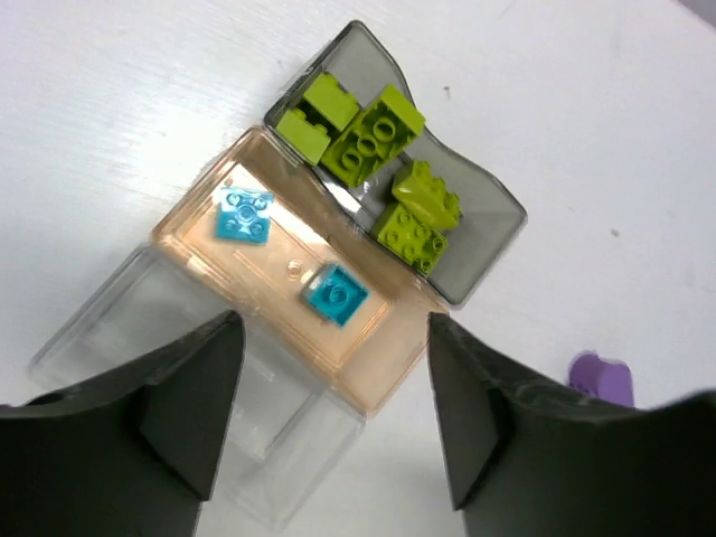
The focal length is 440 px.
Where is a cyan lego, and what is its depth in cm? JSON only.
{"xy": [333, 293], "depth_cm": 29.2}
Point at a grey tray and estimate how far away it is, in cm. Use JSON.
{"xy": [356, 58], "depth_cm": 25.4}
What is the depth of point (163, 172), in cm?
27.2
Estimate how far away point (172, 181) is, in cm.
27.4
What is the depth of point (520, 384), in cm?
8.5
